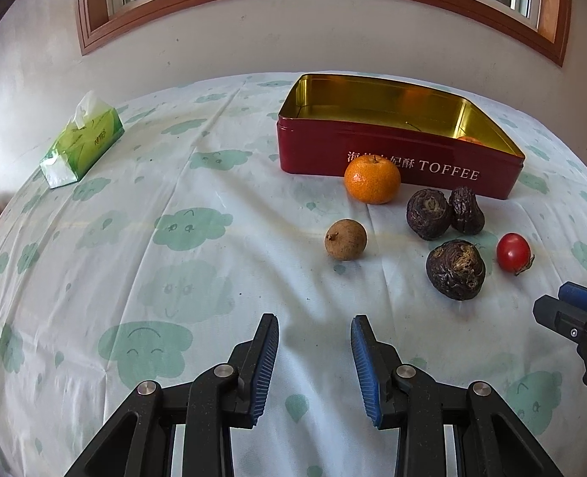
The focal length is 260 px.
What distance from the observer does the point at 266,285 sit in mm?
151

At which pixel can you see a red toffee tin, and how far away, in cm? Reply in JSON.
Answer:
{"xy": [438, 157], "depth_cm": 18.5}

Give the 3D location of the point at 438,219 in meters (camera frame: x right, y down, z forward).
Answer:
(0.098, -0.014, 0.156)

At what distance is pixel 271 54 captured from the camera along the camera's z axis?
21.77 inches

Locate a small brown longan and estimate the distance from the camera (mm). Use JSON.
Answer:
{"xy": [345, 239], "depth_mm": 146}

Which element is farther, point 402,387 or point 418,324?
point 418,324

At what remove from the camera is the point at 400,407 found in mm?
60

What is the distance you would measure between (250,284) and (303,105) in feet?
0.929

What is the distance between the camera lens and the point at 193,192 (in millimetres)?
216

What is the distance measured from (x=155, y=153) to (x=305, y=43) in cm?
50.1

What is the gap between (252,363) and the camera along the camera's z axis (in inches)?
3.09

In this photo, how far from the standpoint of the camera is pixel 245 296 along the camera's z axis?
0.147 metres

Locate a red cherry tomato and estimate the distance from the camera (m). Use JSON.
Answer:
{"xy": [513, 251], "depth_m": 0.132}

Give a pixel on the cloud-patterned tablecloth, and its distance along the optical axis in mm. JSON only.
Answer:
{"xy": [163, 272], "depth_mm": 161}

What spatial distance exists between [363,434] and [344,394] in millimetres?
23

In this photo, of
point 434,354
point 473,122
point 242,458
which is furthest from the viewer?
point 473,122

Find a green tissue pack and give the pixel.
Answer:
(83,143)

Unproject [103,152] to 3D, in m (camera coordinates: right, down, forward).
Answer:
(-0.295, -0.135, 0.306)

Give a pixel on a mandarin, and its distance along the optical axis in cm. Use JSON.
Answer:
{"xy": [372, 180], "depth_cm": 17.3}

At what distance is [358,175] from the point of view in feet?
0.581

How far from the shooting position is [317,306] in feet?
0.457

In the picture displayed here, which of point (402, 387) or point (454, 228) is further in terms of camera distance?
point (454, 228)

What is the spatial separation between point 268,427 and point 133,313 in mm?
109
